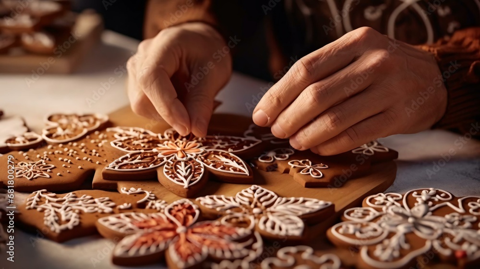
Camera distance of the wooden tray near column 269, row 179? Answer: 23.5 in.
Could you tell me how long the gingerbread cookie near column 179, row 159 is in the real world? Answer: 5.3 in.
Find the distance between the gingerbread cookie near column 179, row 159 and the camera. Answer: 24.0 in.
